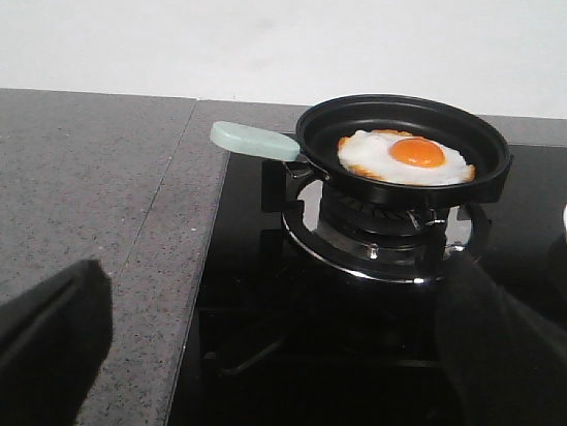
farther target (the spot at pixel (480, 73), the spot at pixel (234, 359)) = The spot at pixel (480, 73)
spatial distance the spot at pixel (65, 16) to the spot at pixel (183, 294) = 43.5 cm
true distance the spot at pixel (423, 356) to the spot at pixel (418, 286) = 6.3 cm
